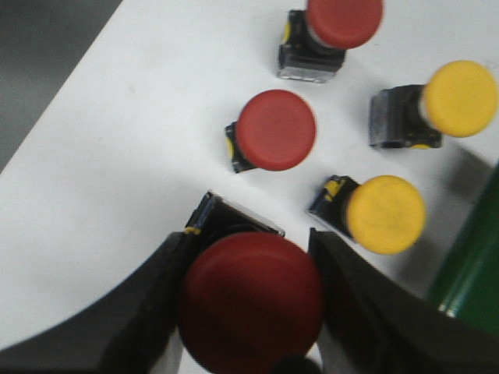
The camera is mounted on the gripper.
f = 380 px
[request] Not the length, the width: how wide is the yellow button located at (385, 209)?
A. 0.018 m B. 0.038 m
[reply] B
